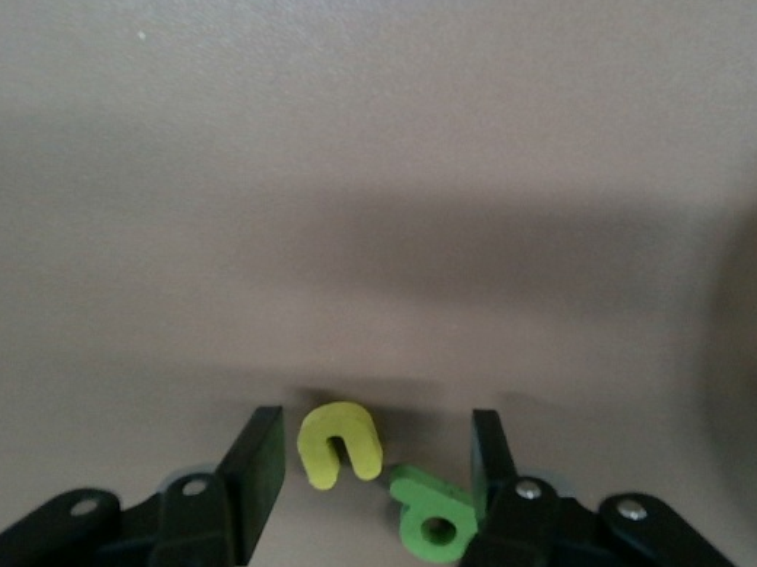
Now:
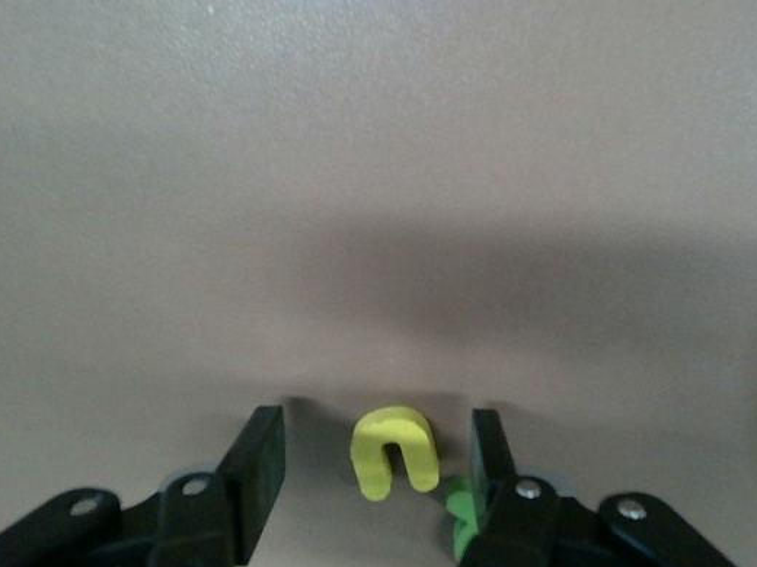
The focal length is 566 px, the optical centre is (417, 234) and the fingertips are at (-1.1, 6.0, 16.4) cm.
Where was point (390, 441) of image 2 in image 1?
[335, 433]
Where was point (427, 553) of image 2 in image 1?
[377, 538]
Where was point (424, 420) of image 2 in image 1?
[368, 412]
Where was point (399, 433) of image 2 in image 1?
[343, 425]
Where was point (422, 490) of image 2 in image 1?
[366, 478]
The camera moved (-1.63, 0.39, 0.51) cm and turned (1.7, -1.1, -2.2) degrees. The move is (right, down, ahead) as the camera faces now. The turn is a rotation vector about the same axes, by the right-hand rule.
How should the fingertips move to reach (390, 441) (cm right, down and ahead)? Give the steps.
Same point in image 1: (335, 433)
Lens distortion: small
Corrected for the turn = (335, 433) rotated by (-1.7, 1.1, 2.2) degrees = (337, 448)
Shift in x = 337 - 390 = -53 px
Pixels from centre = 337 - 417 = -80 px
Depth = (focal length × move right - pixels from centre × move ahead) / shift = (566 × (-1.63) - (-80) × 0.51) / (-53) = (-922.58 - (-40.8)) / (-53) = -881.78 / (-53) = 16.6 cm
Right of the camera = (x - centre x) × depth / focal length = (390 - 417) × 16.6 / 566 = -0.8 cm
Down from the camera = (y - centre y) × depth / focal length = (441 - 234) × 16.6 / 566 = 6.1 cm
From the fingertips = (right, down, depth) - fingertips = (-0.8, 6.1, 16.6) - (-1.1, 6.0, 16.4) = (0.3, 0.1, 0.2) cm
Would the fingertips close on that exact spot? yes
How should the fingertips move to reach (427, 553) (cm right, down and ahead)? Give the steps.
Same point in image 1: (377, 538)
Lens distortion: small
Corrected for the turn = (377, 538) rotated by (-1.7, 1.1, 2.2) degrees = (375, 558)
Shift in x = 375 - 427 = -52 px
Pixels from centre = 375 - 417 = -42 px
Depth = (focal length × move right - pixels from centre × move ahead) / shift = (566 × (-1.63) - (-42) × 0.51) / (-52) = (-922.58 - (-21.42)) / (-52) = -901.16 / (-52) = 17.3 cm
Right of the camera = (x - centre x) × depth / focal length = (427 - 417) × 17.3 / 566 = 0.3 cm
Down from the camera = (y - centre y) × depth / focal length = (553 - 234) × 17.3 / 566 = 9.8 cm
From the fingertips = (right, down, depth) - fingertips = (0.3, 9.8, 17.3) - (-1.1, 6.0, 16.4) = (1.4, 3.8, 0.9) cm
Would the fingertips close on that exact spot? no
